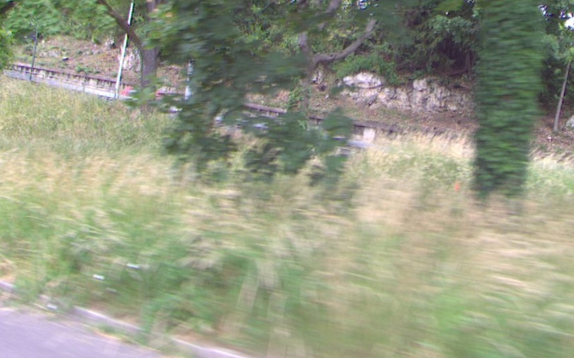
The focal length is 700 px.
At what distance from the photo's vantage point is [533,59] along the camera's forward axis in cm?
858

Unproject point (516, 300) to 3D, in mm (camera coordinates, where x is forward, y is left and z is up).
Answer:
(4739, -1603, -814)

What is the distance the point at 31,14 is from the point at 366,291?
9.68 m

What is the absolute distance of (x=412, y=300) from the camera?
474 cm

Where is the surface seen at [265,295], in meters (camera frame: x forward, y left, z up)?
(5.72, 0.16, -0.91)

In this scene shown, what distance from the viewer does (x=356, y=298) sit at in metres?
5.22

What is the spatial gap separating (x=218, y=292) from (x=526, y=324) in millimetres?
2589

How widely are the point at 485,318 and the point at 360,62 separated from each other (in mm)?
40681

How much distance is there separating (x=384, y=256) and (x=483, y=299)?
3.42 feet

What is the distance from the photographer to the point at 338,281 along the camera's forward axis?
18.2 feet

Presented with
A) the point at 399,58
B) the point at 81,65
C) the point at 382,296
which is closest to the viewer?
the point at 382,296

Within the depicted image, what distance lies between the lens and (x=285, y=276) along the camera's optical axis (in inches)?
219

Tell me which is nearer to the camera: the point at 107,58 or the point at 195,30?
the point at 195,30

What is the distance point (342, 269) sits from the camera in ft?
16.5

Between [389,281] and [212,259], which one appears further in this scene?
[212,259]

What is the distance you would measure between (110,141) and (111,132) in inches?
18.1

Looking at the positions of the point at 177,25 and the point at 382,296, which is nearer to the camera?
the point at 382,296

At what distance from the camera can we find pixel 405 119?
138ft

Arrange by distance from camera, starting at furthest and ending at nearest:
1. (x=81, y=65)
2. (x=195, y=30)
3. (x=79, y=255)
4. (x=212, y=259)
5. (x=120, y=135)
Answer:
(x=81, y=65), (x=120, y=135), (x=195, y=30), (x=79, y=255), (x=212, y=259)

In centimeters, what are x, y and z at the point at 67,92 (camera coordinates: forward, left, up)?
(3183, 957, 364)

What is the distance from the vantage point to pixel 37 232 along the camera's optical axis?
307 inches

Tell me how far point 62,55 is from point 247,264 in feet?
174

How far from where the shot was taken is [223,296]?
20.4 ft
